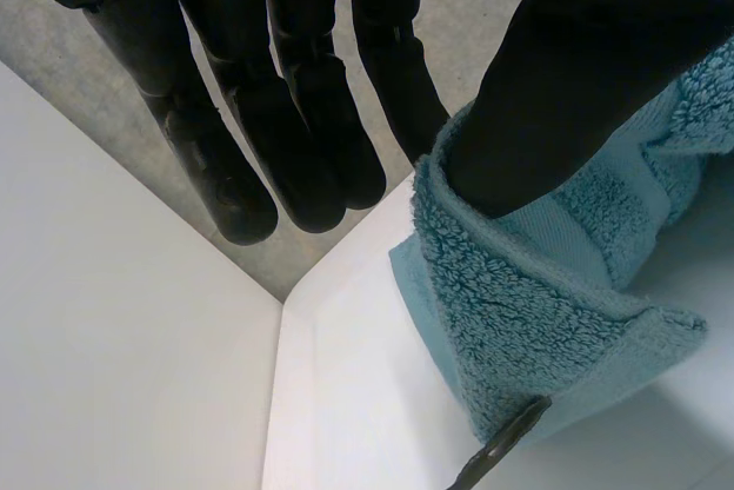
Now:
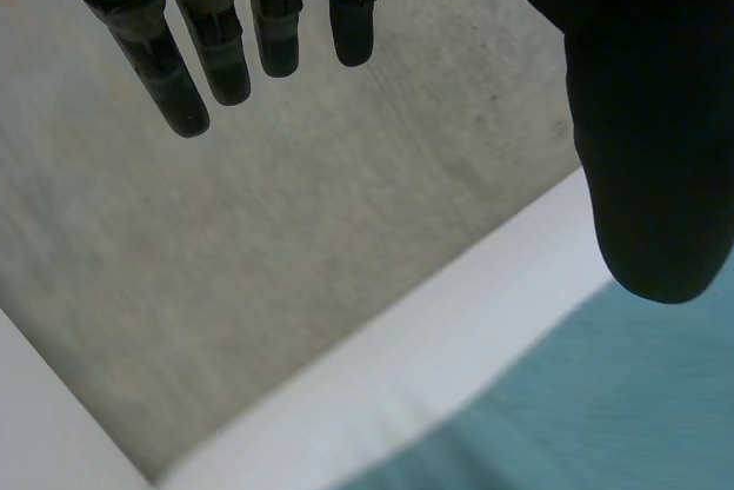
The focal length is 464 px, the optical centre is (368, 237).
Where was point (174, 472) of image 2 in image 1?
[296, 289]
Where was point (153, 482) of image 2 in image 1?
[282, 301]
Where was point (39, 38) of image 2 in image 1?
out of view
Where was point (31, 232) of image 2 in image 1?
[120, 88]
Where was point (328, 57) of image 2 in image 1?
out of view
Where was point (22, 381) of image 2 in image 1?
[154, 218]
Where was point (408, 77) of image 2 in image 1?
out of view
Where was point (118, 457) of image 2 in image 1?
[247, 279]
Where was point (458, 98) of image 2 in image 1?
out of view
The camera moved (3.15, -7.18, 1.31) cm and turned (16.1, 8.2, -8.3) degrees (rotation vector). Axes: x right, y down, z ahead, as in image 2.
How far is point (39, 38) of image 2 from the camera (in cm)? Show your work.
Same point in image 1: out of view, so can't triangulate
Depth by eye ≈ 55.4 cm
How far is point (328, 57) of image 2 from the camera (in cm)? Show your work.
Same point in image 1: out of view, so can't triangulate
Depth by eye ≈ 63.4 cm
